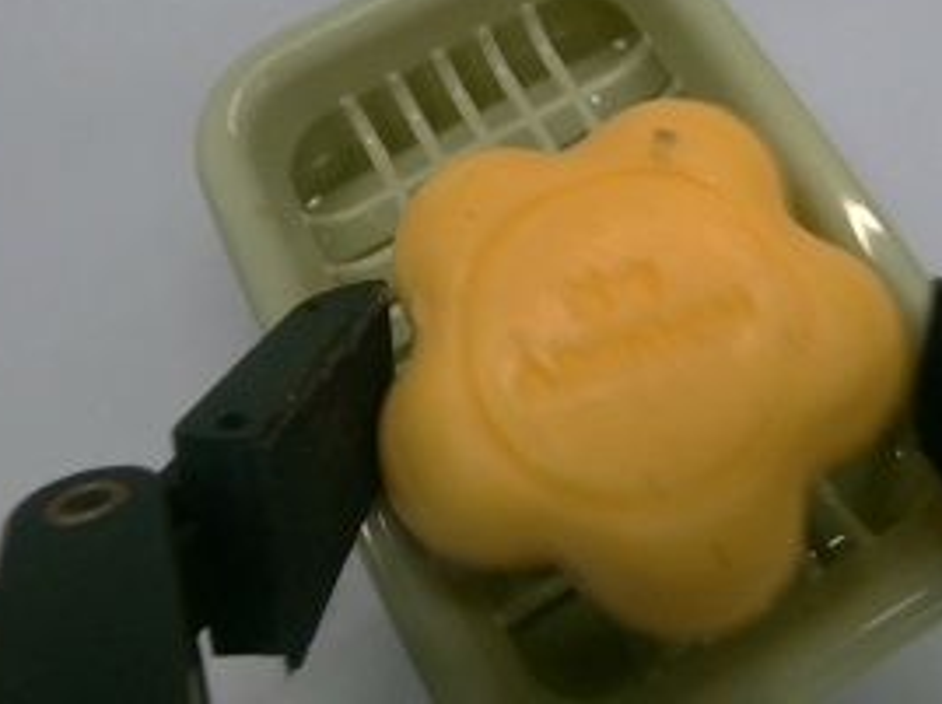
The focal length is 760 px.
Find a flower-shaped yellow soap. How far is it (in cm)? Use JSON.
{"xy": [656, 362], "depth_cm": 7.4}
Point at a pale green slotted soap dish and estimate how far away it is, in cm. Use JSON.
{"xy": [558, 22], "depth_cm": 13.6}
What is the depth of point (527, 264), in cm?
7.8
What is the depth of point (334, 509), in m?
0.075
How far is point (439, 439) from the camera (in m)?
0.074
